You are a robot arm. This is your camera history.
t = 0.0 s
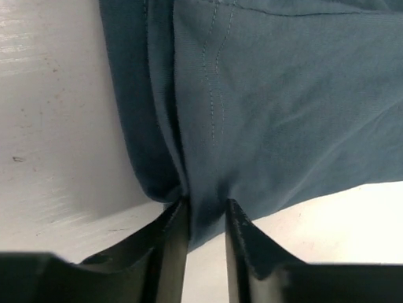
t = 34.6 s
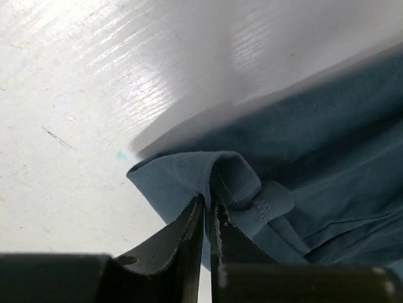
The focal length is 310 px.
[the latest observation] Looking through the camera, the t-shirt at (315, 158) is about 16.9 cm away.
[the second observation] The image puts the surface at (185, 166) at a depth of 14.8 cm.
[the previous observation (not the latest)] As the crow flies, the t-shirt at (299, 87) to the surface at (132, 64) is 8.5 cm.
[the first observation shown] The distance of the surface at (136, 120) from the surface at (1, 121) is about 4.9 cm.
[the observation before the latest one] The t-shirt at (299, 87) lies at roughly 15.8 cm from the camera.
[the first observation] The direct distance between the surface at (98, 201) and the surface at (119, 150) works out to 2.8 cm.
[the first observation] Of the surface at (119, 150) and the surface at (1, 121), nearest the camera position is the surface at (1, 121).
